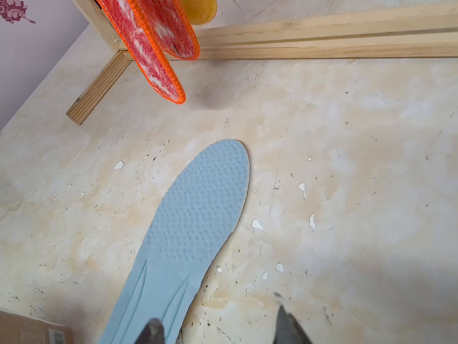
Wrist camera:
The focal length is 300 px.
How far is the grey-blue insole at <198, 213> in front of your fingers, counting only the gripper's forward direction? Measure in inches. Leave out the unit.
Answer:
5.8
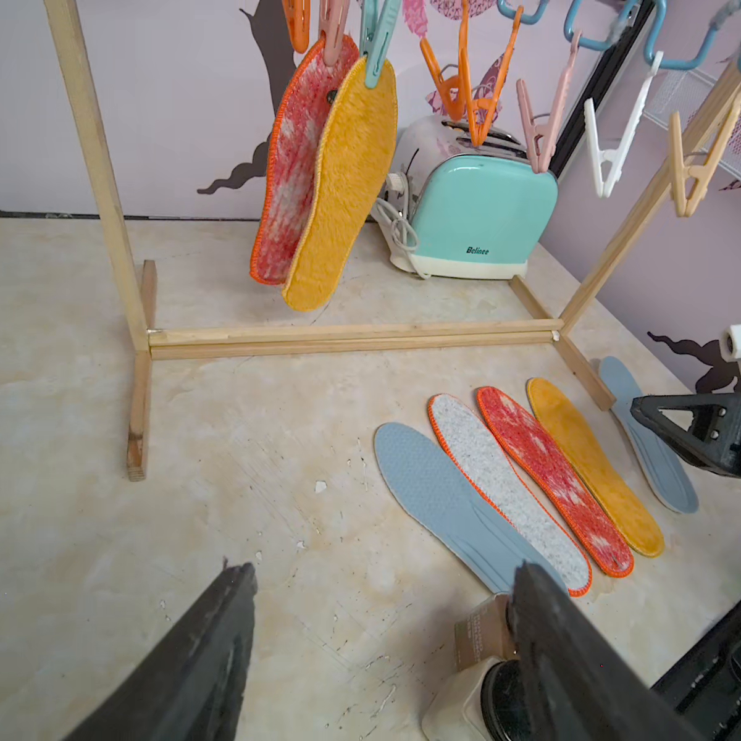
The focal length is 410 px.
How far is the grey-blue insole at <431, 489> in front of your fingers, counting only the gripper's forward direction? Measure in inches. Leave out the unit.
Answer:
10.5
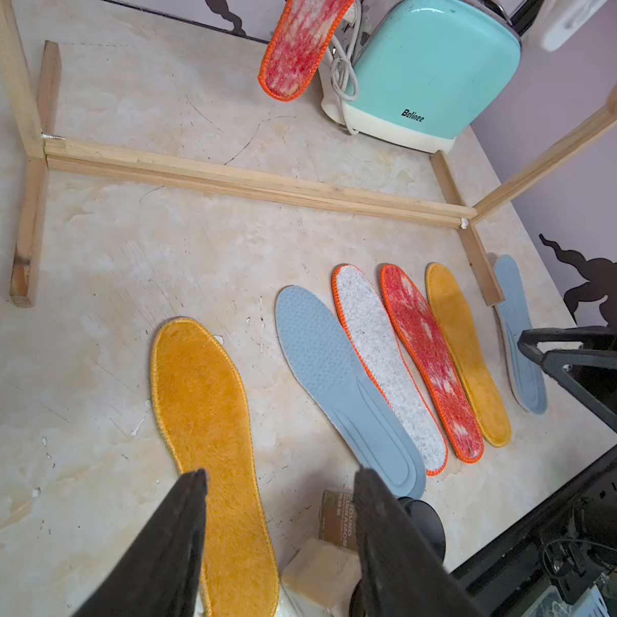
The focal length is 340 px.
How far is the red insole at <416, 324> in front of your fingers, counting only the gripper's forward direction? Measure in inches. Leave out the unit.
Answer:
12.7
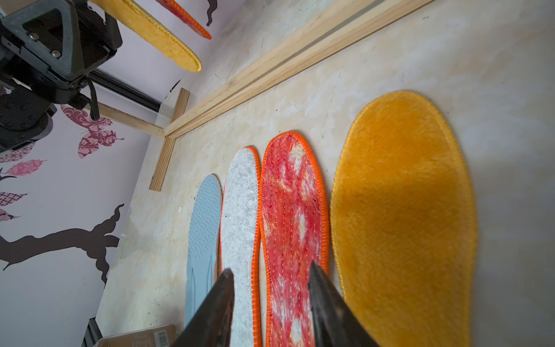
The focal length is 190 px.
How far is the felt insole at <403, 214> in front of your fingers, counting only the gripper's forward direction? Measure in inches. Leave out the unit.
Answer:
1.2
